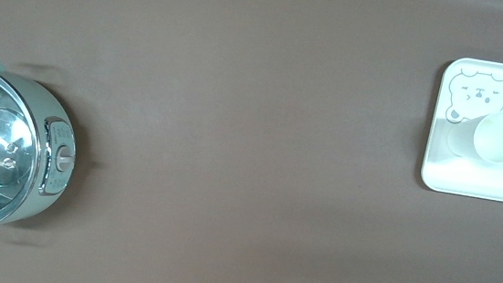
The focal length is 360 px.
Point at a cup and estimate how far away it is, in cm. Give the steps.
Pixel: (476, 139)
Edge pixels: (475, 119), (475, 159)
Apparent span = 159 − 119 = 40 px
True span ≈ 6.0 cm
Distance from the camera = focal length × true span / apparent span = 360 × 6.0 / 40 = 54.0 cm
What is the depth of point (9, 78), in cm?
49.8
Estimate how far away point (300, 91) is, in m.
0.60
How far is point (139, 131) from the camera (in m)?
0.62
